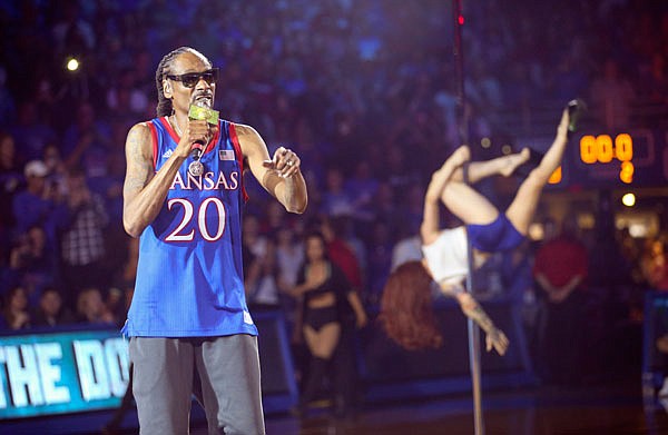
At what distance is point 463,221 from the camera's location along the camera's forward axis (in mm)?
9883

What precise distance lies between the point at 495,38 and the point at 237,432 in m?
13.2

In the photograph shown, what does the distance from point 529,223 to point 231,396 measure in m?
6.75

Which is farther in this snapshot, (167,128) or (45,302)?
(45,302)

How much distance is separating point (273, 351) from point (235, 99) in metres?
4.22

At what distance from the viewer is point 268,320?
34.5 ft

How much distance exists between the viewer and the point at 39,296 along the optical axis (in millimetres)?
10500

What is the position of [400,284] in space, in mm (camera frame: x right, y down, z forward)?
(661, 667, 10891)

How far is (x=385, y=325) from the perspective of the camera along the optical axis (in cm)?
1107

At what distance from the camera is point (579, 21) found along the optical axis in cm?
1560

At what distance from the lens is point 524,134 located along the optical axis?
11.6 meters

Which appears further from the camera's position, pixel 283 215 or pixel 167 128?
pixel 283 215

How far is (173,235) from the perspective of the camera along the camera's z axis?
12.7 feet

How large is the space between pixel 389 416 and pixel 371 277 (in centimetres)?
280

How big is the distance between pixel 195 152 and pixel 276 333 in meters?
6.74

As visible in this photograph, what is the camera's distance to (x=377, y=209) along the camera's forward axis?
12828 mm

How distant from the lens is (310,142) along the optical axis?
13.5m

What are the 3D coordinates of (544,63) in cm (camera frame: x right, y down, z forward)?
(305, -222, 1576)

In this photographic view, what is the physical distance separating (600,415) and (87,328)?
456 cm

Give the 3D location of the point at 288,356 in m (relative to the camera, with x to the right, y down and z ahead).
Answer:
(-0.43, 1.34, 10.49)

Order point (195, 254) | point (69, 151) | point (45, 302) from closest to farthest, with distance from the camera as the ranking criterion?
point (195, 254) < point (45, 302) < point (69, 151)

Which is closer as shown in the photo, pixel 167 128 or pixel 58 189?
pixel 167 128

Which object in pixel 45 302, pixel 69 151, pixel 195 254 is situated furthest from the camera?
pixel 69 151
